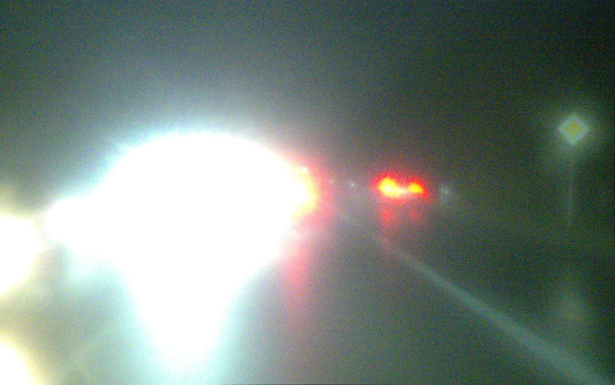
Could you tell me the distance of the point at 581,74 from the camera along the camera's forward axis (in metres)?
26.8

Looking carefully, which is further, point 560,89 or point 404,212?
point 404,212

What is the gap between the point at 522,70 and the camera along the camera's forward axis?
88.8ft

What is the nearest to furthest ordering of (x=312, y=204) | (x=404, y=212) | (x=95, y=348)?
(x=95, y=348) < (x=312, y=204) < (x=404, y=212)

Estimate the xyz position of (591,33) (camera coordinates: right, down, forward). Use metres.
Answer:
(6.95, -3.75, 26.65)

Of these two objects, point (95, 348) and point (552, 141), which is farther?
point (552, 141)

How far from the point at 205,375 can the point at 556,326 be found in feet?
66.0

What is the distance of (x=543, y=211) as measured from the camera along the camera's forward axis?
27.2 meters

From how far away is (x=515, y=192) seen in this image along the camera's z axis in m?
27.2

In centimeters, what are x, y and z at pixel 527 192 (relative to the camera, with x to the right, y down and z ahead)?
(550, 10, 2719)

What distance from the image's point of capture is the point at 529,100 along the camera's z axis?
2714 cm

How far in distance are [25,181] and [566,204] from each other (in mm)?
17862

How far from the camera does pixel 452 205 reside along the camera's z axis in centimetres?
5458

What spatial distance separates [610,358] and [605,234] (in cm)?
300

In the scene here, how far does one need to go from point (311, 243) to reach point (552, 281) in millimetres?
6298

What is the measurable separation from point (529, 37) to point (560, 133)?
245 cm

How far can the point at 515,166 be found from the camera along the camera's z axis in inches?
1070

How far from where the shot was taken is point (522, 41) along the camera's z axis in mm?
27001

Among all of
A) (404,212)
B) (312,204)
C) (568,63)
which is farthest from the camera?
(404,212)

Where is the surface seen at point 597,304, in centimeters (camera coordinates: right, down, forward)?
(715, 281, 2687)

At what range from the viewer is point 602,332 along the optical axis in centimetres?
2670

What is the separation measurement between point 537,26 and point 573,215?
184 inches

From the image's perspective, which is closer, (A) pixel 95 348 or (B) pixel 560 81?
(A) pixel 95 348
